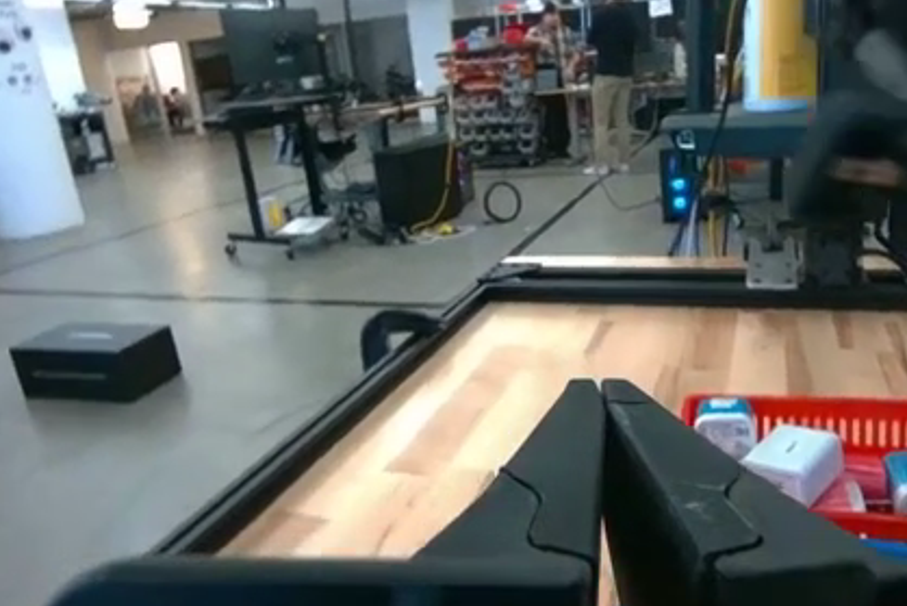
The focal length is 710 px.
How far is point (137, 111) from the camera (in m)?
5.375
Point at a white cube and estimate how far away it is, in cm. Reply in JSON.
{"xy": [797, 455], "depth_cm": 35.5}
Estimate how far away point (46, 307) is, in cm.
358.3
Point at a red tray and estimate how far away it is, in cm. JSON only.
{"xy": [879, 426], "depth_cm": 40.1}
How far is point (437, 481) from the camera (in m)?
0.464
